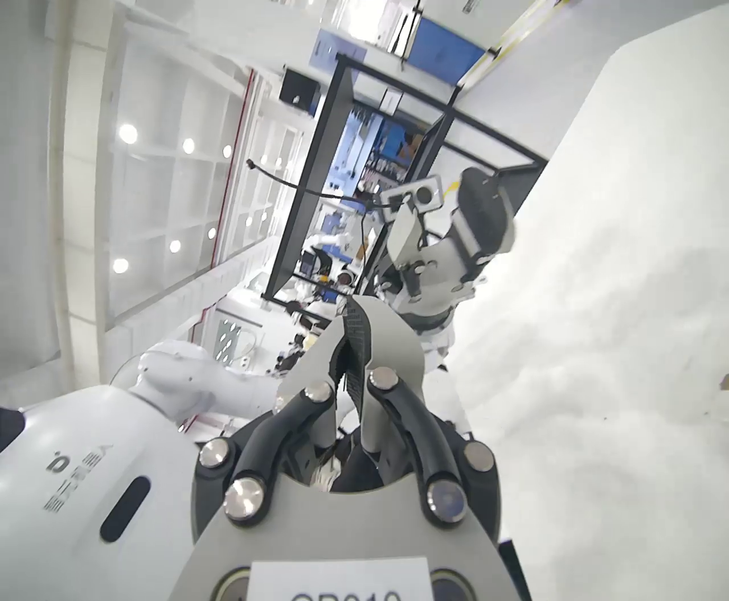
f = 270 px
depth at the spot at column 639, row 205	0.281 m
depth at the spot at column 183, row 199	3.809 m
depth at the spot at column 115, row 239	2.942 m
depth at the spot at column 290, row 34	3.017 m
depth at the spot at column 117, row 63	1.965 m
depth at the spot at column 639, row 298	0.249 m
